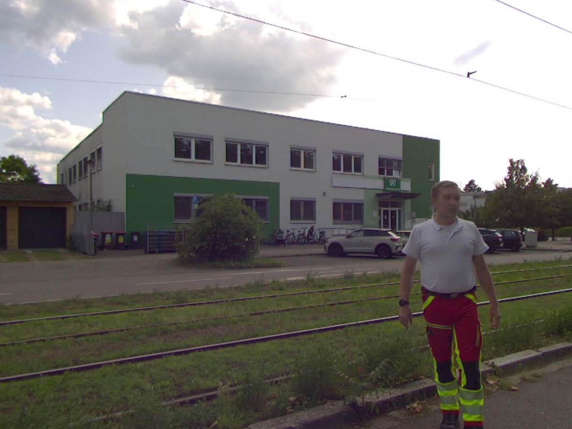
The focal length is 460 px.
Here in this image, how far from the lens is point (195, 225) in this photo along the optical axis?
1958cm

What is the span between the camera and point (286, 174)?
1349 inches

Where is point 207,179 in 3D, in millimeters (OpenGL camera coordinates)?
(-5308, 2255, -30734)

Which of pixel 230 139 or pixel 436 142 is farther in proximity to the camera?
pixel 436 142

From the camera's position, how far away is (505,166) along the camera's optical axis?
148 feet

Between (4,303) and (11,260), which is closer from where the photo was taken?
(4,303)

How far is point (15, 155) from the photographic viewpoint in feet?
138

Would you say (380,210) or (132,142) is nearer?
(132,142)

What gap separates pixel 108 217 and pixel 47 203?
3.31m

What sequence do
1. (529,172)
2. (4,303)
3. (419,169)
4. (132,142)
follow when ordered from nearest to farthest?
1. (4,303)
2. (132,142)
3. (419,169)
4. (529,172)

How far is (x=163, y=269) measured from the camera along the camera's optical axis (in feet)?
53.4

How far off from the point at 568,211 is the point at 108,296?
51.7 m

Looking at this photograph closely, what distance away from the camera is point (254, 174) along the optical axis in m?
32.8

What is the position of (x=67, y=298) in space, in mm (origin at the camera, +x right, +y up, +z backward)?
(-4115, -1525, -8616)

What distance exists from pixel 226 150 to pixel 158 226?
1144 centimetres

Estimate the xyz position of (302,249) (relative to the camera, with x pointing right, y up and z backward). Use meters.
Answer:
(0.94, -1.88, -25.70)

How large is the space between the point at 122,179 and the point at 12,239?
262 inches

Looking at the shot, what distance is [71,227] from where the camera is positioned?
26.1 meters

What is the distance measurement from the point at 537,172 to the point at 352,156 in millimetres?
18966

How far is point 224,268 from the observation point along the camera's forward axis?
648 inches

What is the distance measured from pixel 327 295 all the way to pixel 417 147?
35.8m

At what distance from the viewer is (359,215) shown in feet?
127

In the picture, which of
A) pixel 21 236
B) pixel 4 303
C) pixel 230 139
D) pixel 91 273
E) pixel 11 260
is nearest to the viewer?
pixel 4 303
